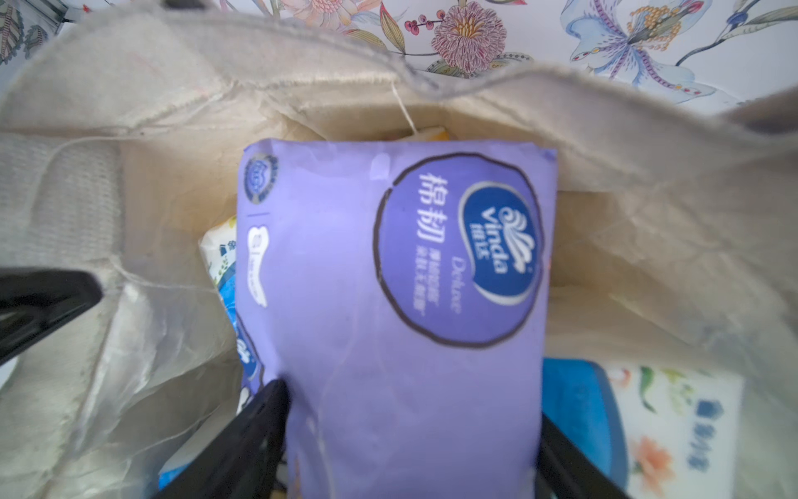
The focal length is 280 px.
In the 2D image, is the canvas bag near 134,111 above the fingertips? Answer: Yes.
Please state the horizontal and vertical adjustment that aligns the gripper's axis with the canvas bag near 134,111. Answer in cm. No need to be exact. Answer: You'd move 8 cm to the left and 8 cm up.
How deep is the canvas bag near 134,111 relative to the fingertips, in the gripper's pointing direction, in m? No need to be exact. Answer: Close to 0.04 m.
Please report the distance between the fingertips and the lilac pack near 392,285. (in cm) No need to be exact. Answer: My estimate: 5 cm.
